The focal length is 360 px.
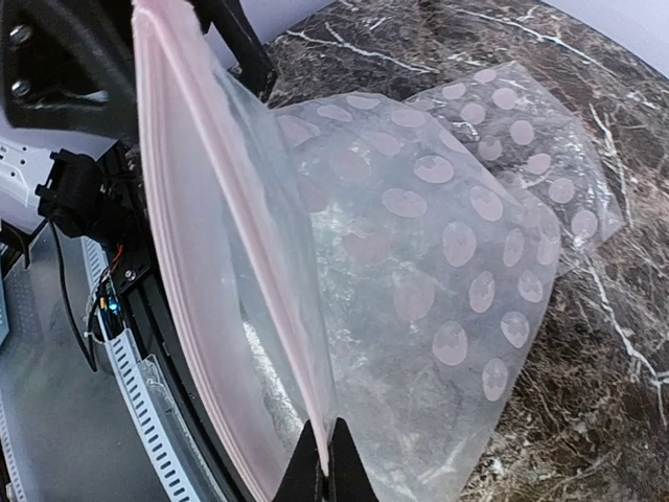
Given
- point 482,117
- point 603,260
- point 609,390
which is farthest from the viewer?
point 482,117

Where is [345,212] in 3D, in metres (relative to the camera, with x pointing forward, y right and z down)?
(0.320, 0.019, -0.035)

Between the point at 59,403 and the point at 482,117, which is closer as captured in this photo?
the point at 482,117

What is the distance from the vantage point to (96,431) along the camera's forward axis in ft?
1.147

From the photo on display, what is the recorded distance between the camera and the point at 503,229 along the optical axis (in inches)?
11.48

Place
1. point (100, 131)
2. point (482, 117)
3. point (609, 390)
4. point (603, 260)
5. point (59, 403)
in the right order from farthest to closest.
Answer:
point (59, 403), point (482, 117), point (603, 260), point (609, 390), point (100, 131)

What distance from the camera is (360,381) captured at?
0.297m

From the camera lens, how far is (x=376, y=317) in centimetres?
30.3

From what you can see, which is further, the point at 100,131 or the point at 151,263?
the point at 151,263

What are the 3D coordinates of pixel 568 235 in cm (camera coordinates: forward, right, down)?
(28.7, 23.2, -1.5)

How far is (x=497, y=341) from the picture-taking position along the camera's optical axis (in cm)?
27.6

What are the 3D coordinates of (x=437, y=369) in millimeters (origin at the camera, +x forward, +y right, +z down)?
(283, 96, 100)

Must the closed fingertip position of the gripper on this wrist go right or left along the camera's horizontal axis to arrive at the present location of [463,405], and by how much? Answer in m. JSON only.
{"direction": "right", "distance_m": 0.116}

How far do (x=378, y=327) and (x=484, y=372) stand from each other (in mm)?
101

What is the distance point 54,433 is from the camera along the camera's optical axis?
14.43 inches

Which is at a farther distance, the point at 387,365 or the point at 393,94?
the point at 393,94

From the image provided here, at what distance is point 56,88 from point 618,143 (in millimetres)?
483

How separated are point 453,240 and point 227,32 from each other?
9.45 inches

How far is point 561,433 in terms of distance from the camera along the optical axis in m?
0.228

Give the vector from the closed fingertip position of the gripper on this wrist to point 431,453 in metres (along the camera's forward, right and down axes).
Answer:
(0.163, 0.088, 0.116)

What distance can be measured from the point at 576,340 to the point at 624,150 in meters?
0.231

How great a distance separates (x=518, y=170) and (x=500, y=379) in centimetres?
20.1

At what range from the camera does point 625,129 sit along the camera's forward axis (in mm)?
302

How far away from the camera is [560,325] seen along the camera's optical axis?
0.861ft

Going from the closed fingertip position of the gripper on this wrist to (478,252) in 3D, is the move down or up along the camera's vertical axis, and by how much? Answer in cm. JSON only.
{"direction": "up", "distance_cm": 5.1}

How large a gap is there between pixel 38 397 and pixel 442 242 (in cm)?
60.2

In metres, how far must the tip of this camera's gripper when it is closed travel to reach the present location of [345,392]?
0.216
